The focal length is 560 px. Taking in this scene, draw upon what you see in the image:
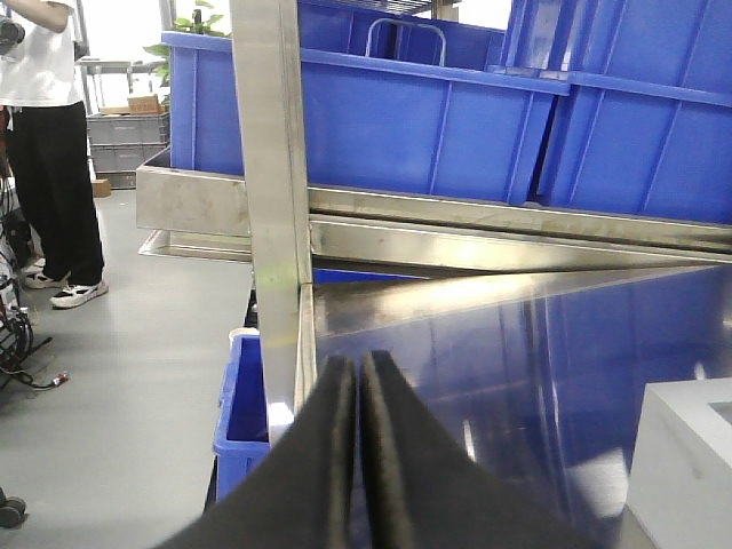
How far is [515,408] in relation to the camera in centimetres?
41.4

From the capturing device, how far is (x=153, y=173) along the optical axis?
2.041ft

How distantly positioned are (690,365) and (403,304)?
0.838 ft

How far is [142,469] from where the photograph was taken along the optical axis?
4.869 feet

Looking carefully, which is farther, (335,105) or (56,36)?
(56,36)

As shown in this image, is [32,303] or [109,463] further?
[32,303]

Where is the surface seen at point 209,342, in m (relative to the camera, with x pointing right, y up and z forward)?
(-0.539, -0.343, 2.093)

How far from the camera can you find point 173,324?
7.298ft

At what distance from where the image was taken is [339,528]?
0.202ft

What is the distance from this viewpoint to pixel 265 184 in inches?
23.29

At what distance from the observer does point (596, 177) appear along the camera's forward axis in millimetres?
722

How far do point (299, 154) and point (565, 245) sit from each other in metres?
0.326

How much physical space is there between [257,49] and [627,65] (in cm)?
43.9

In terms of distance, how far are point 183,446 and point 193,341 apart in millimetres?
594

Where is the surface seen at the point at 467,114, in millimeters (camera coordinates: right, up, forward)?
(134, 162, 674)

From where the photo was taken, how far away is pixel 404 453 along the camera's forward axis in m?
0.079

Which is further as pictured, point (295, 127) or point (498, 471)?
point (295, 127)

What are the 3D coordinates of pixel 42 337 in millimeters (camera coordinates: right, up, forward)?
(-1173, -329, 2128)

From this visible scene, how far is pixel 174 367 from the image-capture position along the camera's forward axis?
193.5 centimetres

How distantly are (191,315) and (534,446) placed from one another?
208.1 cm

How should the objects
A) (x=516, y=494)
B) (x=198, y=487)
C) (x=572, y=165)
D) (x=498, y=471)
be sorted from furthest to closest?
(x=198, y=487) > (x=572, y=165) > (x=498, y=471) > (x=516, y=494)

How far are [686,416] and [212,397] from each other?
5.451ft

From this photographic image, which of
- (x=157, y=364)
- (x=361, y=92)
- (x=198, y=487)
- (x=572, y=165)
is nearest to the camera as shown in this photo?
(x=361, y=92)
